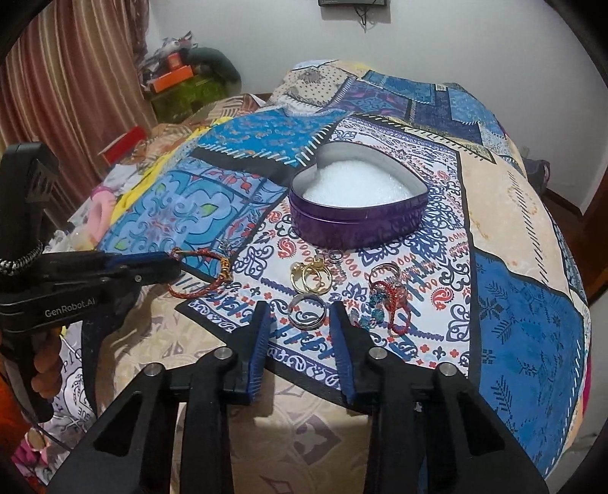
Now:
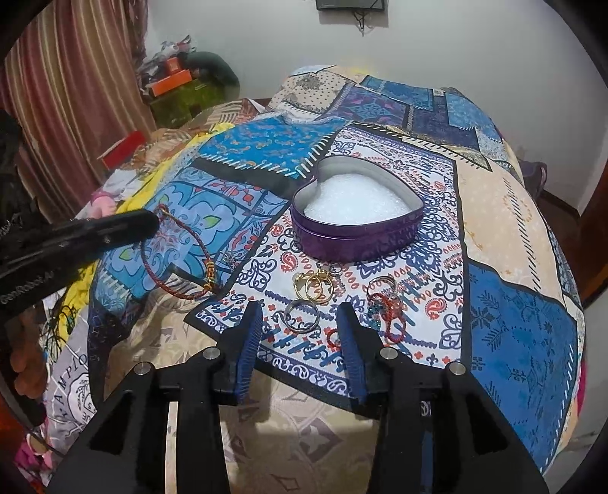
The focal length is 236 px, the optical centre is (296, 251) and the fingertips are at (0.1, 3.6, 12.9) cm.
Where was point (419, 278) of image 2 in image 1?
[424, 266]
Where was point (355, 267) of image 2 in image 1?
[356, 254]
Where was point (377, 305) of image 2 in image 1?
[380, 294]
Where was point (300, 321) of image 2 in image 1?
[297, 311]
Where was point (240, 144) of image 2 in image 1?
[239, 134]
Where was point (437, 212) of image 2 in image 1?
[441, 201]
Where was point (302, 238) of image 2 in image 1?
[300, 224]
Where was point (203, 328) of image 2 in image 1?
[195, 316]
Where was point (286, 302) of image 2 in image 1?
[283, 290]
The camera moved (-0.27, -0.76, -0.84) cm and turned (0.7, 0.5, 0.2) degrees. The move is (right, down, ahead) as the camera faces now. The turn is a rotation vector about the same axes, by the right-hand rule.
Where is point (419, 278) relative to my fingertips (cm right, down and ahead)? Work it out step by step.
Same point in image 1: (424, 266)
Lens distortion: too large to triangulate
Depth by eye ≈ 14.7 cm
Right of the camera ≈ 8.6 cm
Down from the camera ≈ 1.9 cm
Offset = (right, down, depth) - fingertips = (8.6, 1.9, 14.7) - (0.1, 3.6, 12.9) = (8.5, -1.7, 1.8) cm
Between the fingers? no
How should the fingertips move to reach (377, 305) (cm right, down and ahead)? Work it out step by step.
Same point in image 1: (380, 294)
Lens distortion: small
With the camera's turn undone = (380, 294) rotated by (-0.7, -0.5, -0.2) degrees = (378, 297)
Parallax in y = 297 - 305 = -8 px, too small to triangulate
Depth by eye ≈ 14.0 cm
Right of the camera ≈ 5.1 cm
Down from the camera ≈ 3.5 cm
Offset = (right, down, depth) - fingertips = (5.1, 3.5, 14.0) - (0.1, 3.6, 12.9) = (5.0, -0.1, 1.1) cm
Between the fingers? no
